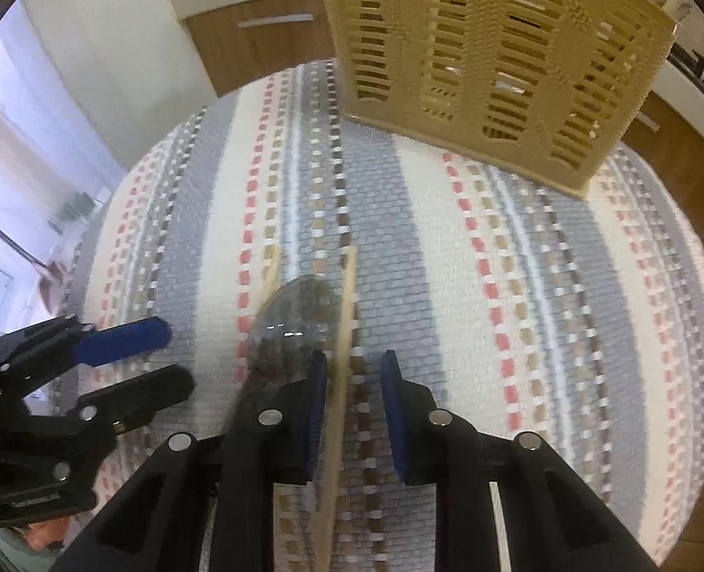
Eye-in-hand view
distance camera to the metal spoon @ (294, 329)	14.0 cm
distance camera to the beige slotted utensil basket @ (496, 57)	10.1 cm
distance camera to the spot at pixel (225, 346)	14.1 cm
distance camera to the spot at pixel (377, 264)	14.8 cm
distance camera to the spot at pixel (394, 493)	10.7 cm
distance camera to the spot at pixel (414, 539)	9.6 cm
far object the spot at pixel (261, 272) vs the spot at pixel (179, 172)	The spot at pixel (179, 172)
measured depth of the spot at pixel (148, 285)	16.2 cm
